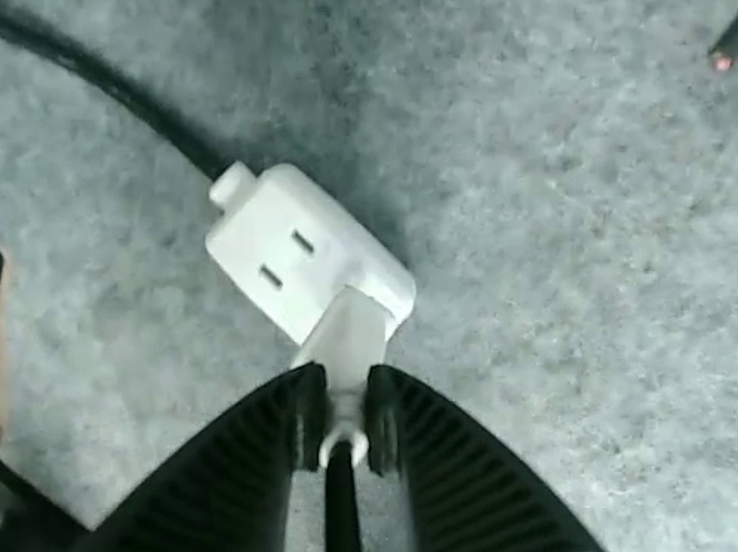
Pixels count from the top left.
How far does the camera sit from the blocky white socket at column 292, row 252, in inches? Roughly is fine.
6 inches
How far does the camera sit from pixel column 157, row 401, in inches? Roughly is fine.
8 inches
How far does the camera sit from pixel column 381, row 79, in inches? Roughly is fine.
6 inches
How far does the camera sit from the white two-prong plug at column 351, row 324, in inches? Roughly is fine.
6 inches
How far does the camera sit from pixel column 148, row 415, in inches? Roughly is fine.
8 inches
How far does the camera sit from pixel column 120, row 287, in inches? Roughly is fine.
7 inches
